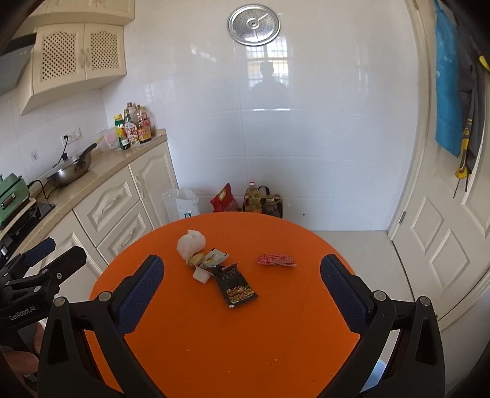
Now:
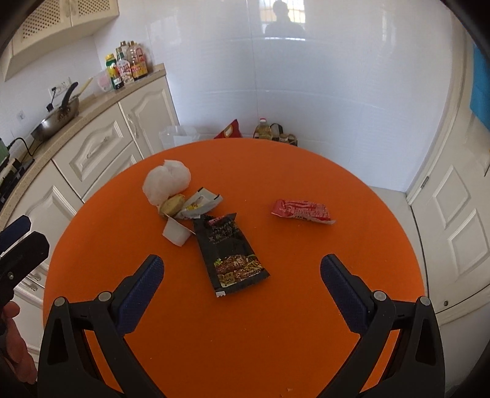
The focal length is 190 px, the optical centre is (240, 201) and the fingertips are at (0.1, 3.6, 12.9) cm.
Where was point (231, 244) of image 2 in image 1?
[235, 280]
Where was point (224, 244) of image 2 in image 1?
[231, 280]
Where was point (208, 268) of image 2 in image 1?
[223, 294]
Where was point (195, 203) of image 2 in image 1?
[211, 258]
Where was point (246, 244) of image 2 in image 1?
[244, 280]
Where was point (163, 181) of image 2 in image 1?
[191, 244]
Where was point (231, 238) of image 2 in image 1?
[235, 277]
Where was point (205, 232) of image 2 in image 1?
[219, 274]
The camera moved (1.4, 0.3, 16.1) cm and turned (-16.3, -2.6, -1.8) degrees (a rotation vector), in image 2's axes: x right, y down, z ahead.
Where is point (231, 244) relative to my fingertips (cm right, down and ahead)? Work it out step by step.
In image 1: (235, 280)
Lens distortion: too large to triangulate
Depth by eye ≈ 19.4 cm
Right of the camera = (x - centre x) · depth / focal length = (231 - 240) · 19.4 / 190 = -0.9 cm
Down from the camera = (y - centre y) · depth / focal length = (244 - 201) · 19.4 / 190 = 4.4 cm
Offset = (right, down, depth) - fingertips = (-0.9, 4.4, 19.4) - (0.1, 3.6, 12.9) = (-1.0, 0.8, 6.5) cm
Is that point where the fingertips would close? no
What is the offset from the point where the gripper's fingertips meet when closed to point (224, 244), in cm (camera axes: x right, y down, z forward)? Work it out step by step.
In image 1: (231, 280)
Lens distortion: too large to triangulate
Depth by eye ≈ 19.6 cm
Right of the camera = (x - centre x) · depth / focal length = (224 - 240) · 19.6 / 190 = -1.7 cm
Down from the camera = (y - centre y) · depth / focal length = (244 - 201) · 19.6 / 190 = 4.4 cm
Offset = (right, down, depth) - fingertips = (-1.7, 4.4, 19.6) - (0.1, 3.6, 12.9) = (-1.8, 0.8, 6.7) cm
Is that point where the fingertips would close? no
